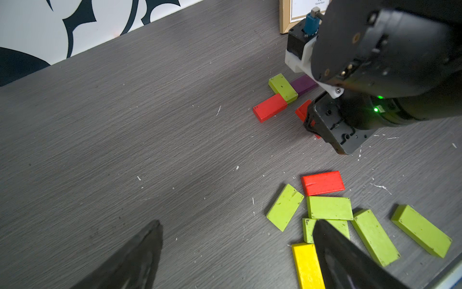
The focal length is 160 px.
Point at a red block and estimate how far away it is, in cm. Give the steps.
Position in the image: (324, 183)
Edge pixels: (303, 186), (342, 180)
Size in the image = sqrt((342 - 303)^2 + (186 - 180)^2) = 39 px
Actual size ≈ 6.1 cm
Depth = focal length * actual size / size in the image = 160 * 6.1 / 39 = 25.0 cm
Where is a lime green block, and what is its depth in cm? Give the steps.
Position in the image: (382, 250)
Edge pixels: (364, 244), (384, 231)
Size in the image = sqrt((384 - 364)^2 + (244 - 231)^2) = 24 px
Actual size ≈ 3.3 cm
Depth = focal length * actual size / size in the image = 160 * 3.3 / 24 = 22.0 cm
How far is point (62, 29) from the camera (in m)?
0.400
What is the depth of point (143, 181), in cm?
28.5
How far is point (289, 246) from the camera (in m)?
0.236
